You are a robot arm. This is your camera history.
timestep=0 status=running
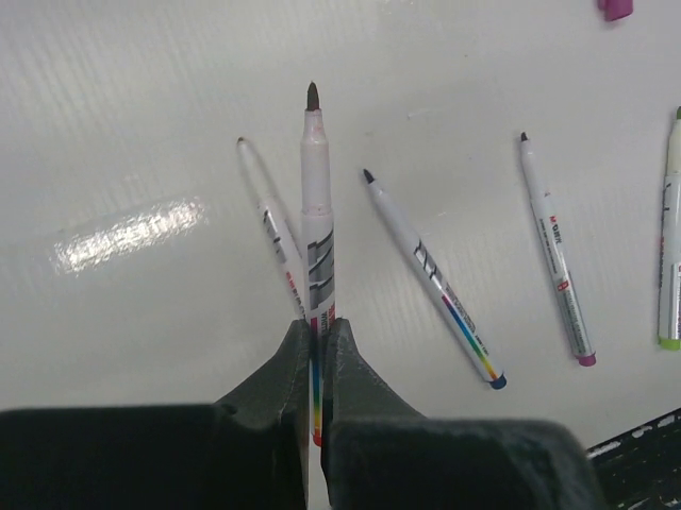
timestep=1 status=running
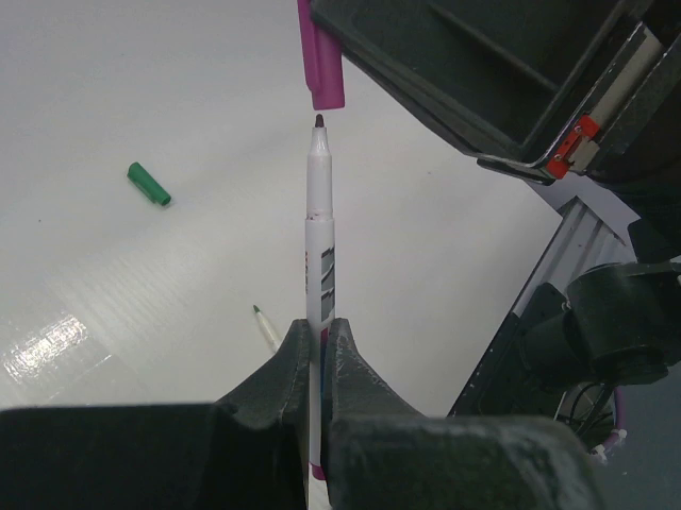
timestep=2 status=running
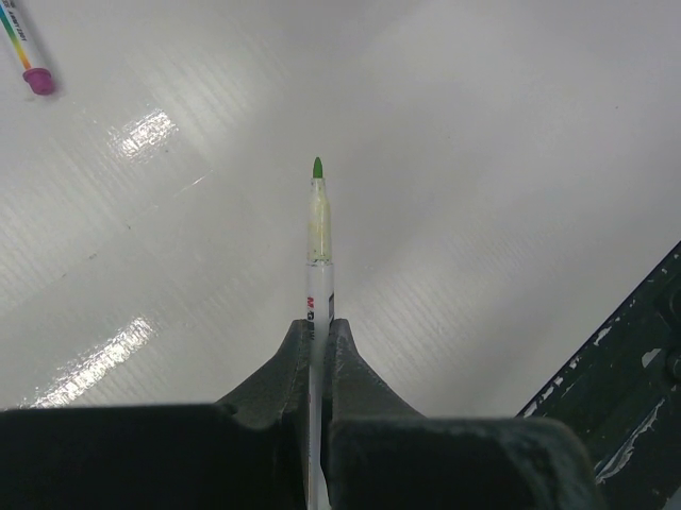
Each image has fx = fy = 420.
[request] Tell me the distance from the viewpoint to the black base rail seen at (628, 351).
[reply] Depth: 0.261 meters.
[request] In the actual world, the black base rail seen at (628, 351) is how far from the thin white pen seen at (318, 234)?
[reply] Straight line: 0.236 meters.
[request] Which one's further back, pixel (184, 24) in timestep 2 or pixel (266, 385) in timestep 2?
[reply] Pixel (184, 24) in timestep 2, it's more distant.
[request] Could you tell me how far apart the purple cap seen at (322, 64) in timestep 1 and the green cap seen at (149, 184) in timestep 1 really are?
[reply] 0.258 meters
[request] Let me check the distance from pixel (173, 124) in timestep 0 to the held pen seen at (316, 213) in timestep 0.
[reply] I get 0.100 meters.
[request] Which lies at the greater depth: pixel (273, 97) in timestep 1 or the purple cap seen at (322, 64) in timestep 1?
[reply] Pixel (273, 97) in timestep 1, by depth.
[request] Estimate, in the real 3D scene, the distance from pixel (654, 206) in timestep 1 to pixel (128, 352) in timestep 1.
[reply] That's roughly 0.309 meters.
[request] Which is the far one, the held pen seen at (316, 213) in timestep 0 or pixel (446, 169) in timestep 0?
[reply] That would be pixel (446, 169) in timestep 0.
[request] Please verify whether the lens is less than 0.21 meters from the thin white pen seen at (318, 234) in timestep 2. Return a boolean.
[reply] true
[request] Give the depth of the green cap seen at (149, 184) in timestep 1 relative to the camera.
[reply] That's 0.336 meters.
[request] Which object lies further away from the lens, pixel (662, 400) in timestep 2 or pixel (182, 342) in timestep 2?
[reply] Pixel (662, 400) in timestep 2 is further.
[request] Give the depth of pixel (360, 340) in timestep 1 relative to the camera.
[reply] The camera is 0.353 meters from pixel (360, 340) in timestep 1.
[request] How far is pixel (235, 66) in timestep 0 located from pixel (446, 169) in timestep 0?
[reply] It's about 0.107 meters.
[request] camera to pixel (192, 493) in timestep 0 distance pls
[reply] The depth is 0.032 meters.
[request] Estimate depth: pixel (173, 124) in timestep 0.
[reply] Depth: 0.177 meters.
